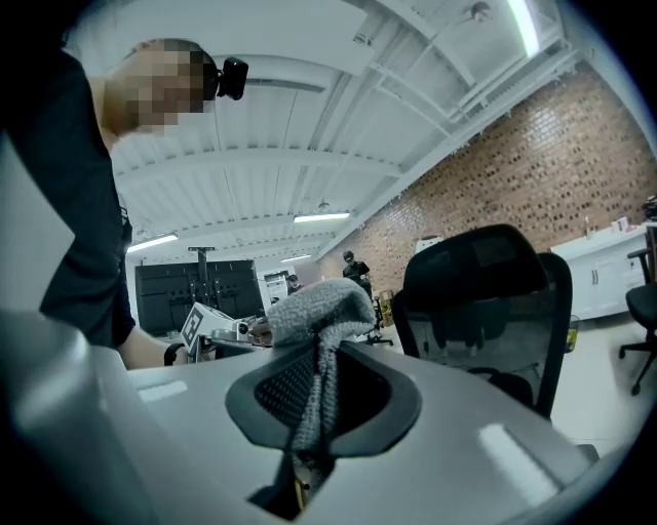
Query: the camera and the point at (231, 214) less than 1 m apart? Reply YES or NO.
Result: NO
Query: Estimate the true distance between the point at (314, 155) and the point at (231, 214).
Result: roughly 1.90 m
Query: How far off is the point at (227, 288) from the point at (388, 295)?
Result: roughly 2.92 m
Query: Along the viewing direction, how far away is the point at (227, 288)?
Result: roughly 1.32 m
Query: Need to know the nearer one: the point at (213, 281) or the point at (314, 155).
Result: the point at (213, 281)
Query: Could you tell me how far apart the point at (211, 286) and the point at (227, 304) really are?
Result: roughly 0.22 m
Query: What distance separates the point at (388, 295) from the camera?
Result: roughly 3.14 m
